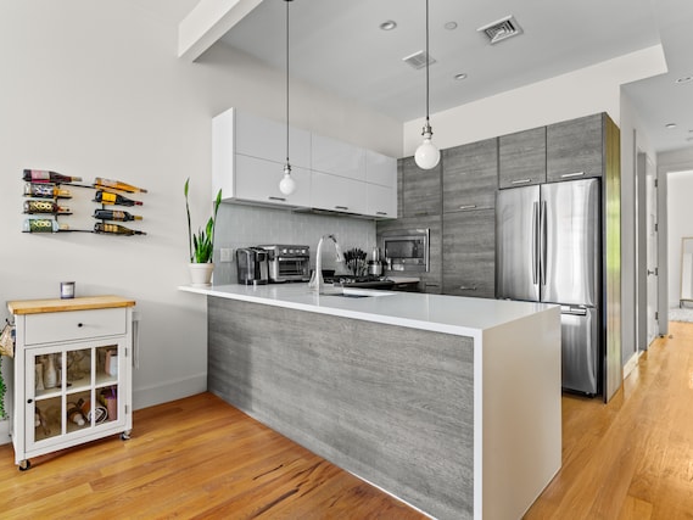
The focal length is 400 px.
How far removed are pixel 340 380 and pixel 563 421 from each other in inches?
69.7

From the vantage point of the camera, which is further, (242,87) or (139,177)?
(242,87)

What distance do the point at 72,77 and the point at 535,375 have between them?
3309mm

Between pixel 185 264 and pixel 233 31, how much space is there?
1.95m

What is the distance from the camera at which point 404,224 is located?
15.3 feet

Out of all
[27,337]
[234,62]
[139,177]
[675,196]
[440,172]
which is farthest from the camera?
[675,196]

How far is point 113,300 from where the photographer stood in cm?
243

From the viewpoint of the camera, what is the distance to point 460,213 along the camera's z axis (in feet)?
13.5

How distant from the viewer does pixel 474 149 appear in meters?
3.99

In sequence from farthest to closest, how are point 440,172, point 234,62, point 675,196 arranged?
1. point 675,196
2. point 440,172
3. point 234,62

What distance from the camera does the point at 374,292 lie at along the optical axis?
2846mm

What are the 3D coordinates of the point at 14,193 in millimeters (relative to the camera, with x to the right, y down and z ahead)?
(-2040, -411, 2426)

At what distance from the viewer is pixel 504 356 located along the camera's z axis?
1.60 metres

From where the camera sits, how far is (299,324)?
2.37m

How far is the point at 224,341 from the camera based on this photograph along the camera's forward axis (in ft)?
10.2

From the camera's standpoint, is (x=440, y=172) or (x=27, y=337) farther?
(x=440, y=172)

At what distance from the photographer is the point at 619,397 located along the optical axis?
3355mm

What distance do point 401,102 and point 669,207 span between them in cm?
703

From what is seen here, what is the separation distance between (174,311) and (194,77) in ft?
6.26

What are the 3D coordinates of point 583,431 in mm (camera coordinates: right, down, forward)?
(1546, 1119, 2653)

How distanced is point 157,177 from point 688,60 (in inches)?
172

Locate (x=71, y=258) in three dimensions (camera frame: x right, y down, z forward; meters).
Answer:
(-1.83, -0.01, 2.64)

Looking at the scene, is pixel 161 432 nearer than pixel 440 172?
Yes
